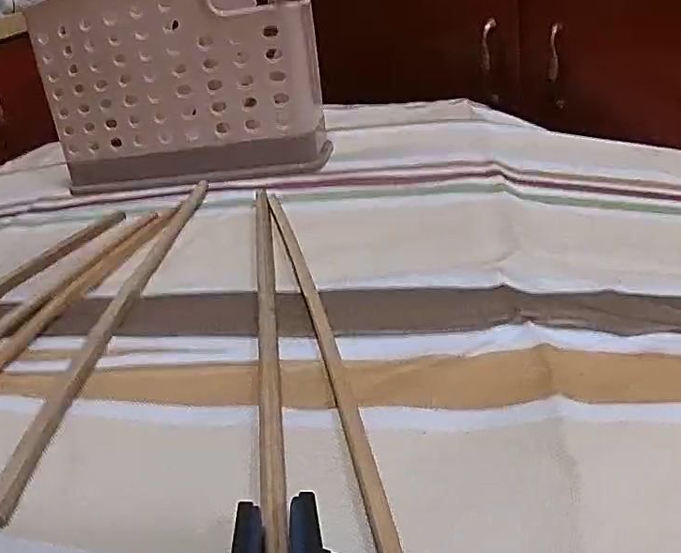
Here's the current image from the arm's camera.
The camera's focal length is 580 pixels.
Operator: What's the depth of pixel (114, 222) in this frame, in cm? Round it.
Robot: 31
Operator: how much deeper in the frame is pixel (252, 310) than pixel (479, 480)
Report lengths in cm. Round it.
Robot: 8
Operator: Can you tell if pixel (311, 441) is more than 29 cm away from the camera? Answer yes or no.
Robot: No
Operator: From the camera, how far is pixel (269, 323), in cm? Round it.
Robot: 20
